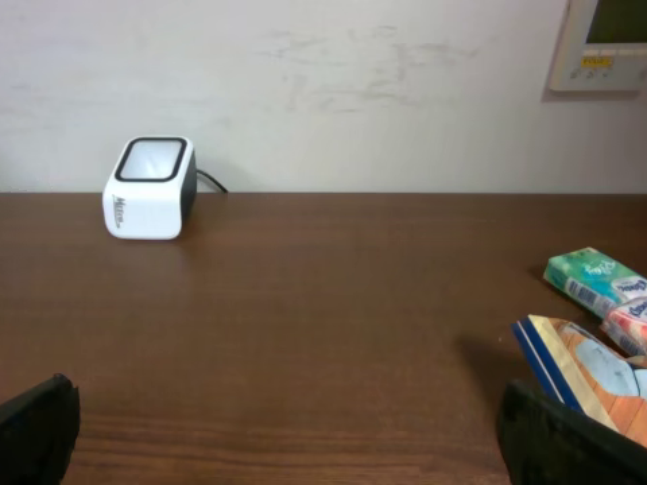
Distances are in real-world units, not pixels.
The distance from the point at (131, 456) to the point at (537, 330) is 270 mm.
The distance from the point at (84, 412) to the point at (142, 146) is 343 mm.
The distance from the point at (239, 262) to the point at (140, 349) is 148 mm.
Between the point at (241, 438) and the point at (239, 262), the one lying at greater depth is the point at (239, 262).
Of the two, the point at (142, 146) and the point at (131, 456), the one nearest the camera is the point at (131, 456).
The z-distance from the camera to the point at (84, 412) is 286 mm.
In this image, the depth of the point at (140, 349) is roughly 341 mm.
